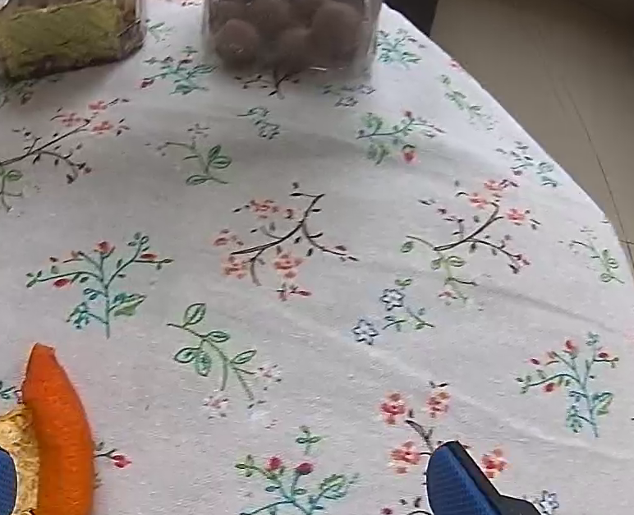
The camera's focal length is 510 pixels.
what depth is the spot at pixel [516, 270] at
A: 0.103 m B: 0.214 m
=> B
What's the z-distance of the spot at pixel [215, 279] from the camera?
A: 0.360 m B: 0.190 m C: 0.100 m
=> B
Let me know the depth of the spot at pixel [481, 384].
A: 0.184 m B: 0.402 m C: 0.084 m D: 0.039 m
=> A
Taking 0.1 m as the threshold, is the spot at pixel [317, 28] beyond it from the camera?
A: Yes B: No
=> A
Tell me: the spot at pixel [175, 46] or the spot at pixel [240, 415], which is nearer the camera?
A: the spot at pixel [240, 415] B: the spot at pixel [175, 46]
=> A
Length of the straight line joining the spot at pixel [215, 279] and the spot at pixel [175, 46]?
A: 0.304 m B: 0.152 m
=> B
Looking at this photo, what's the depth of the spot at pixel [115, 62]?
A: 0.250 m B: 0.630 m C: 0.157 m D: 0.396 m
=> A
Give me the direct distance from the spot at pixel [115, 62] to the spot at pixel [317, 28].
A: 0.110 m B: 0.162 m
=> A
